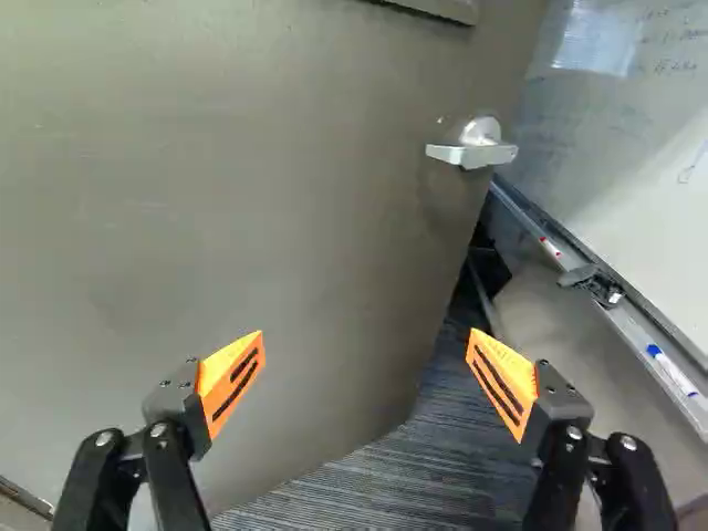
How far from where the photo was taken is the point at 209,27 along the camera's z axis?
23.7cm

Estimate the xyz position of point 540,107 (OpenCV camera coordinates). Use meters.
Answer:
(0.808, -0.769, 1.185)

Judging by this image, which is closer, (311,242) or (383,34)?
(383,34)

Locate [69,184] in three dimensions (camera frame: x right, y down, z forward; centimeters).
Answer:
(-28.8, -9.0, 24.9)

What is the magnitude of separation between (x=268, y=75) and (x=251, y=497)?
105.8 centimetres

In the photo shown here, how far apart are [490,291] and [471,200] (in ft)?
4.341

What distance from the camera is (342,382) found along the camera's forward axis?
669 millimetres

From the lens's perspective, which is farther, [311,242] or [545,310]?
[545,310]

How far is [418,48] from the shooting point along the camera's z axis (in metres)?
0.334

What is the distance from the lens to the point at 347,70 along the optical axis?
310mm

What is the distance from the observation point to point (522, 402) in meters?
0.121

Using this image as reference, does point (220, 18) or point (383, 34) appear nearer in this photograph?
point (220, 18)

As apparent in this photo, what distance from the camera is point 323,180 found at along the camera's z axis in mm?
370

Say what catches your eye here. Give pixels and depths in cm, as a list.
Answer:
- door (278, 200): 35.4 cm

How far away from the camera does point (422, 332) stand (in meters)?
0.721

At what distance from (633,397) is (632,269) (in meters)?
0.367

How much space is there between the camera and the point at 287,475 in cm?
82.3

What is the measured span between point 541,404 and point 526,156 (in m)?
1.502
